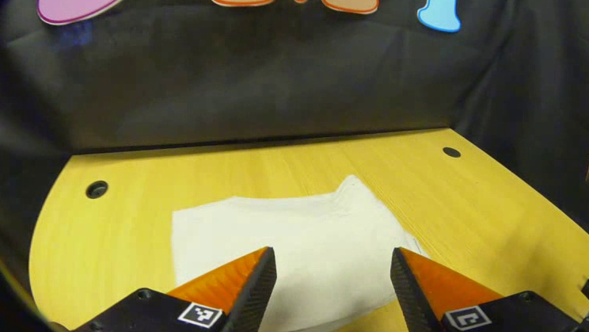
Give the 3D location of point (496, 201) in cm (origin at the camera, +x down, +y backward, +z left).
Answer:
(9.3, -38.5, -39.7)

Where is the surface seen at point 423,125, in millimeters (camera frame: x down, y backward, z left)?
(-122, -612, -345)

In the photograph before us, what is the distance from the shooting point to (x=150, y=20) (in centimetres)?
28.3

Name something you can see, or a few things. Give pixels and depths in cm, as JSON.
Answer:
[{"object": "yellow wooden desk", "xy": [489, 213], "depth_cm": 36.3}]

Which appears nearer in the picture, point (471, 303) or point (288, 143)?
point (471, 303)

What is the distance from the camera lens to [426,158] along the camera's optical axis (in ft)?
1.779

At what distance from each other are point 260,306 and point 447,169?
21.25 inches

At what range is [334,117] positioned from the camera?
52.0 centimetres

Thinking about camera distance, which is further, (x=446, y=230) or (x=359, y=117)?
(x=359, y=117)

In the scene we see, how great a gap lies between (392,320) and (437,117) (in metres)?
0.588

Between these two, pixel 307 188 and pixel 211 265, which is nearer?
pixel 211 265

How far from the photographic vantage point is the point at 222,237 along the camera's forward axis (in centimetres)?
32.5

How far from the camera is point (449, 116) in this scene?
612mm

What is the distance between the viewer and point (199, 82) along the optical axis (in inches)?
15.31

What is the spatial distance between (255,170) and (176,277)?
0.268 metres

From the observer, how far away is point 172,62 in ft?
1.141

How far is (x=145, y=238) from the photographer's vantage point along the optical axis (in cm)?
31.0

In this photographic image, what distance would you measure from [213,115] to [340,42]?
27.7 centimetres
